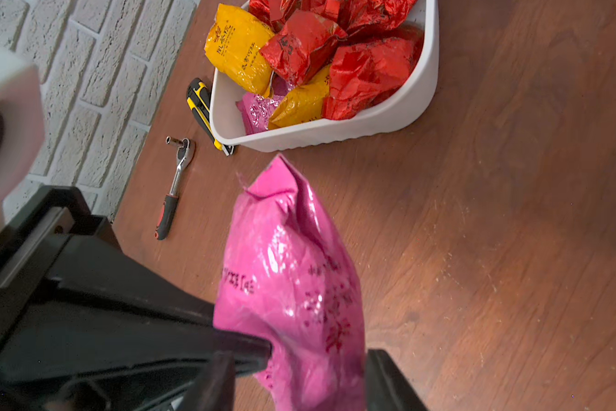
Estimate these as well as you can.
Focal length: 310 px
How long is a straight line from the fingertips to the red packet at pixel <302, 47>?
225 millimetres.
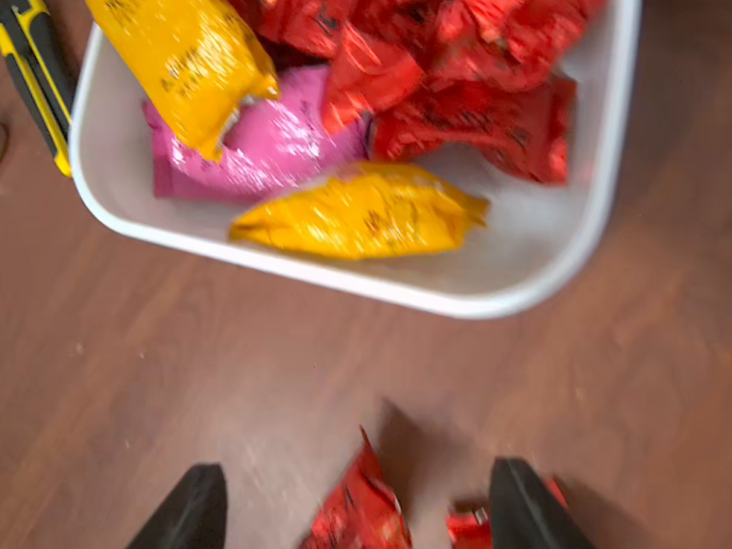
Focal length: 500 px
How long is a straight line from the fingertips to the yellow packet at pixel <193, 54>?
185 millimetres.
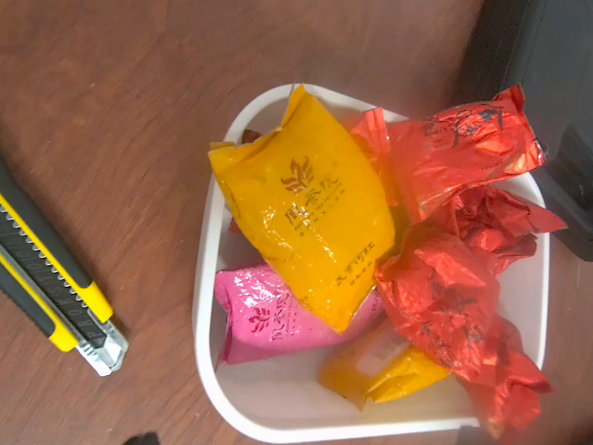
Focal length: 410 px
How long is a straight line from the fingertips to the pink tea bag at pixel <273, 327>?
134 millimetres.
